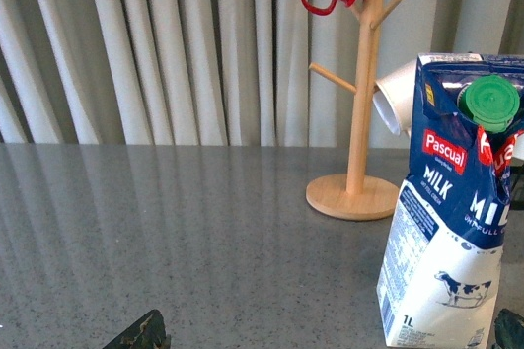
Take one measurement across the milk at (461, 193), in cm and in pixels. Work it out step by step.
Physical size: about 19.6 cm
Endpoints: (435, 347), (486, 56)
Size in the image = sqrt((486 - 435)^2 + (347 - 56)^2) = 295 px
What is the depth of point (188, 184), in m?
0.56
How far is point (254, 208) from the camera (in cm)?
50.2
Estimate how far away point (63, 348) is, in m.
0.29
